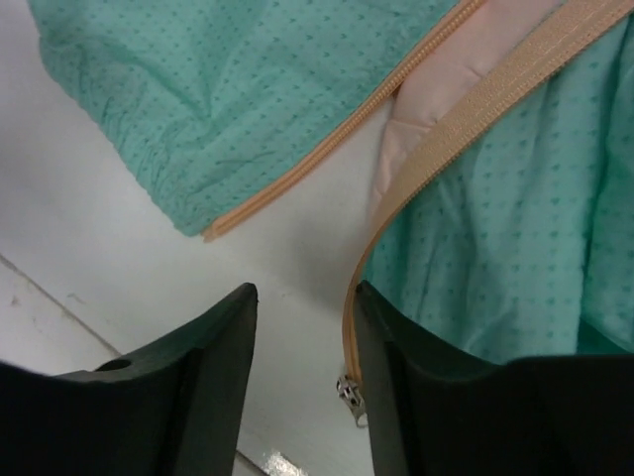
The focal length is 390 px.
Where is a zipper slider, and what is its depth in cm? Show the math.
Position in the image: (349, 392)
Endpoints: (342, 376), (363, 428)
Size in the image = sqrt((363 - 342)**2 + (428 - 376)**2) = 56 px
Actual size ~ 2.7 cm
Depth = focal length * actual size / size in the image = 390 * 2.7 / 56 = 18.8 cm
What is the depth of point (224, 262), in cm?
19.8
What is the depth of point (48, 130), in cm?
22.7
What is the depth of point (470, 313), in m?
0.126
